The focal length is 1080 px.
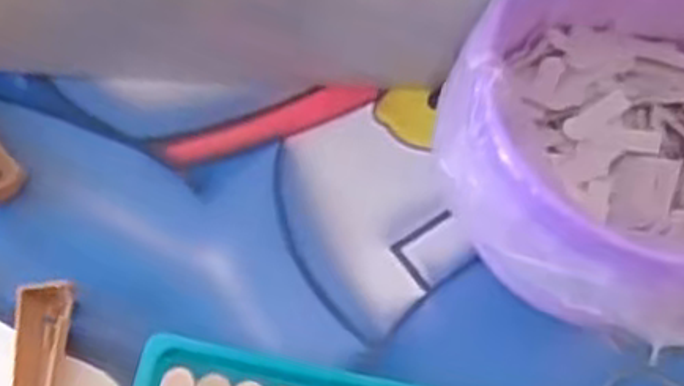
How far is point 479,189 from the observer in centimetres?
30.6

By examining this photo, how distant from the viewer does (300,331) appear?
359 millimetres

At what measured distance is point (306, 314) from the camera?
36.2 centimetres

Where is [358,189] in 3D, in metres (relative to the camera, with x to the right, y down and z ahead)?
(0.006, -0.001, 0.381)

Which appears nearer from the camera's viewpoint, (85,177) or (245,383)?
(245,383)

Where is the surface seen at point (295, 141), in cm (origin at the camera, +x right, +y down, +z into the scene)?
(-1.7, -1.9, 38.9)

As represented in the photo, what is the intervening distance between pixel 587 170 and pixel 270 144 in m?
0.112

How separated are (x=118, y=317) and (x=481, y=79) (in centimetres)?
14.7

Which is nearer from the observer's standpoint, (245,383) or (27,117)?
(245,383)

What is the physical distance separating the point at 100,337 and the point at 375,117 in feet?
0.411

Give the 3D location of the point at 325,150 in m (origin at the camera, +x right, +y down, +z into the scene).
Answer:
(-0.006, -0.015, 0.388)

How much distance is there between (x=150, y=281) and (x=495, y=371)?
11.8 centimetres

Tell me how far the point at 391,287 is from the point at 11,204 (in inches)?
5.29

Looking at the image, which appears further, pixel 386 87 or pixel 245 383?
pixel 386 87

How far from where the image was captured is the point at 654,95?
354 mm

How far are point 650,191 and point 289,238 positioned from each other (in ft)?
0.389

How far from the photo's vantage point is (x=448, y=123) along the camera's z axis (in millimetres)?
310

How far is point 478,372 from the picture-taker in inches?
14.01

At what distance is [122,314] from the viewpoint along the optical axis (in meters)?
0.356

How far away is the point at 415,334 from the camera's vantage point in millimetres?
360

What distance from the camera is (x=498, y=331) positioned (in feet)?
1.180
